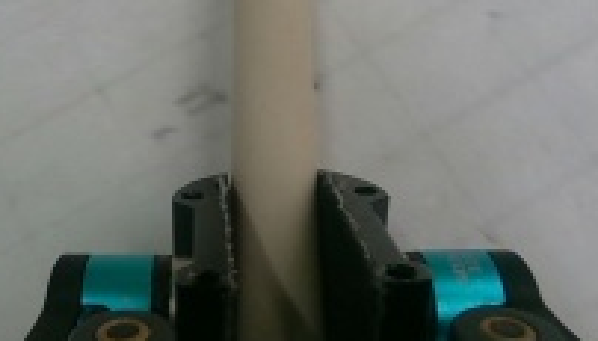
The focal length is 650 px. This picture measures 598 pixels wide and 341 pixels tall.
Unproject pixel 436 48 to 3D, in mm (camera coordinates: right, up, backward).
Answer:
(25, 23, -128)

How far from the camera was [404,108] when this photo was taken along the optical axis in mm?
124

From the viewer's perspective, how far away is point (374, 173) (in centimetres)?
11.9

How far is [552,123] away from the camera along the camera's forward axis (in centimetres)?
12.5

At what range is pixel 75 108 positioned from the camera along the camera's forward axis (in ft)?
0.390

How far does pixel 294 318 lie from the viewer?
8.6 cm

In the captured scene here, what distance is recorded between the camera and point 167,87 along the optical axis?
121 millimetres

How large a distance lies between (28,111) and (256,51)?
4.5 cm

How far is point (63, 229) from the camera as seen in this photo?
0.111 metres

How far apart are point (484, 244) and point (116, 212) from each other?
0.212 feet

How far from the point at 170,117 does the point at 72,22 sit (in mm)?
29

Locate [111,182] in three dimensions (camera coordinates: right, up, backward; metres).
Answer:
(-0.035, -0.002, -0.115)

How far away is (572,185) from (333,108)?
1.73 inches

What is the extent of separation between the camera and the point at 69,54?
0.401 feet

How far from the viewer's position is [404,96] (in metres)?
0.124

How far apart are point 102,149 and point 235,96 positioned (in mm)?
27

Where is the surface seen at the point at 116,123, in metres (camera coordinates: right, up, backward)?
(-0.034, 0.009, -0.119)
